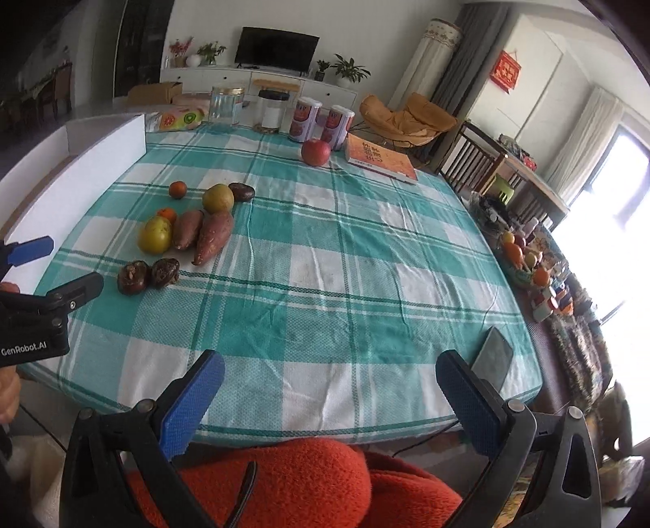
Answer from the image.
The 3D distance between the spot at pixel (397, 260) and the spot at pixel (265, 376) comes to 11.1 inches.
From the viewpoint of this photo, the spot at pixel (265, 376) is 9.3 inches away.
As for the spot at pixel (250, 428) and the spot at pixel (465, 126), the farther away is the spot at pixel (465, 126).
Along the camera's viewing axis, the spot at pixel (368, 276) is 14.4 inches out.
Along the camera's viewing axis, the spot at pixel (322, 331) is 11.4 inches out.
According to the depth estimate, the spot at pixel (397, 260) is 16.2 inches from the camera.
